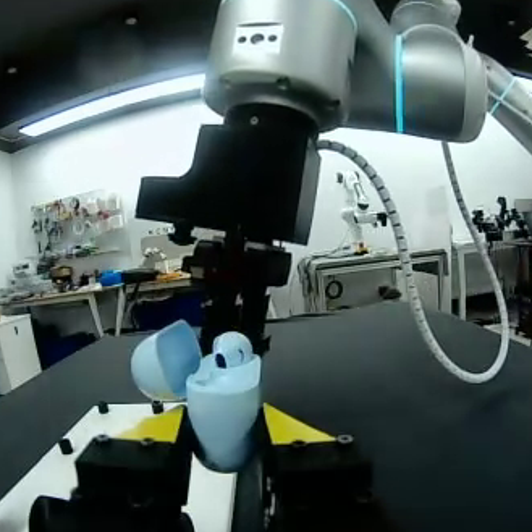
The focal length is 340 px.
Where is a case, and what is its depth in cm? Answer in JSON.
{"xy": [225, 414], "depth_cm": 10.5}
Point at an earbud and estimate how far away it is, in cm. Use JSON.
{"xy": [235, 346], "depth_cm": 12.0}
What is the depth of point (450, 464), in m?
0.167
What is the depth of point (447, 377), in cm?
29.0
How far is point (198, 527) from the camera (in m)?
0.154
